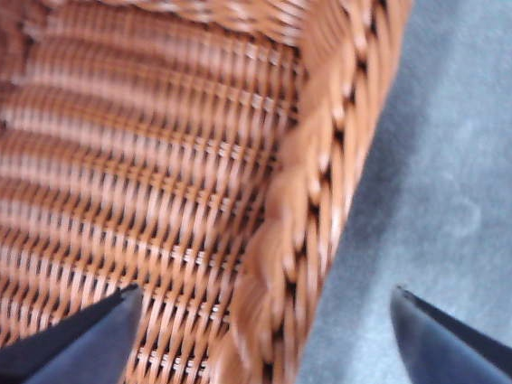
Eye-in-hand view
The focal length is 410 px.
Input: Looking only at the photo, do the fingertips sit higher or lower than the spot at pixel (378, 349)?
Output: higher
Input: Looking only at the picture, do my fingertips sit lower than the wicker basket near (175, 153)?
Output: yes
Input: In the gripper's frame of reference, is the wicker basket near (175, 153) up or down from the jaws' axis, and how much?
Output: up 3.5cm
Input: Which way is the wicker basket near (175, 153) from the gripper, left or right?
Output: left
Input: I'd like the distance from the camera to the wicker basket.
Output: 16.9cm
